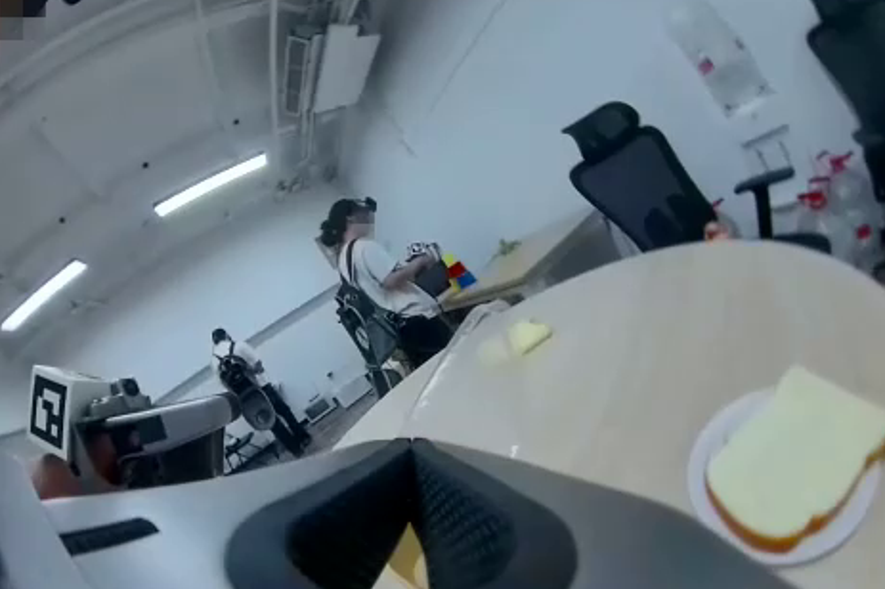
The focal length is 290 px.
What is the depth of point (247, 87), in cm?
218.8
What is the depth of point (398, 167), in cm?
307.2
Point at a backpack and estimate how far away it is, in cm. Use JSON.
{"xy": [371, 326], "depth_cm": 133.3}
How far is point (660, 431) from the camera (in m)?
0.207
